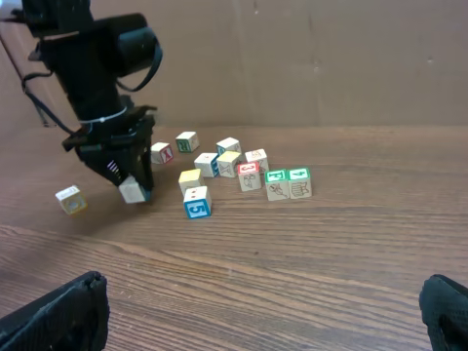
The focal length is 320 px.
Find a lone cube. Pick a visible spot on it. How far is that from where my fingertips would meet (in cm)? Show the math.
Where the fingertips would meet: pixel (271, 290), depth ~ 9.5 cm
Lone cube: pixel (71, 199), depth ~ 47.5 cm
Forward = object depth - fingertip depth = 47.5 - 9.5 = 38.0 cm
Right of the fingertips ~ -30.3 cm
Down from the fingertips ~ 0.3 cm
Straight-line distance = sqrt(forward**2 + right**2 + down**2) = sqrt(38.0**2 + (-30.3)**2 + 0.3**2) = 48.6 cm
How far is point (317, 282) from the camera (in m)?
0.31
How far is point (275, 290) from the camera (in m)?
0.31
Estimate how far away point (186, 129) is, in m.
0.73
